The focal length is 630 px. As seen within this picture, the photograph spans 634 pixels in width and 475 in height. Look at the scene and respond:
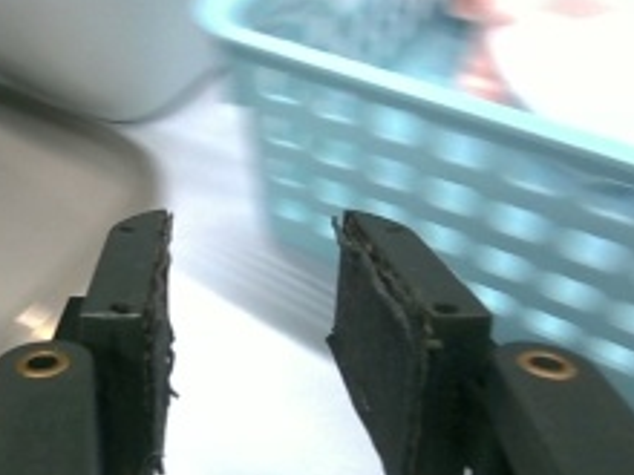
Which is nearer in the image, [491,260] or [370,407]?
[370,407]

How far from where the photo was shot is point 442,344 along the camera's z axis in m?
0.075

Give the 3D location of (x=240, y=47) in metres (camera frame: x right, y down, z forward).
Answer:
(-0.018, -0.044, 0.145)

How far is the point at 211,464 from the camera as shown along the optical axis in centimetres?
16.0

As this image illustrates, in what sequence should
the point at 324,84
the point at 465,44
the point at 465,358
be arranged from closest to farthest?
the point at 465,358 < the point at 324,84 < the point at 465,44

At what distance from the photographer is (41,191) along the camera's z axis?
0.722 ft

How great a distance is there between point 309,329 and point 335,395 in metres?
0.022

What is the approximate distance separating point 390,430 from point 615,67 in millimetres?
196

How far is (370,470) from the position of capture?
16.2 centimetres

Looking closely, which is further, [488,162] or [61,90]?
[61,90]

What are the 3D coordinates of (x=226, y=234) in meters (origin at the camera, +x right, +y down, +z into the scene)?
(-0.031, -0.001, 0.211)

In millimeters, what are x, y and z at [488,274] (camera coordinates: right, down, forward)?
(40, 9, 162)

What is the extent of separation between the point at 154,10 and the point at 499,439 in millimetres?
191

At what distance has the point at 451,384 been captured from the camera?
7.6 cm

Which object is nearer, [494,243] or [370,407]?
[370,407]

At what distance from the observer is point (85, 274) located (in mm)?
195

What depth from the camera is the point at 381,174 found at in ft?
0.514

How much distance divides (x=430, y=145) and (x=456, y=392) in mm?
75

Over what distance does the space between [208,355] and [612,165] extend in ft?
0.369

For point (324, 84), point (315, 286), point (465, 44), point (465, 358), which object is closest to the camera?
point (465, 358)

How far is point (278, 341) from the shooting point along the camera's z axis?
18.5 centimetres

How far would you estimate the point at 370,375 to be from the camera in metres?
0.090

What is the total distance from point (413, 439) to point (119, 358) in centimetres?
3.6
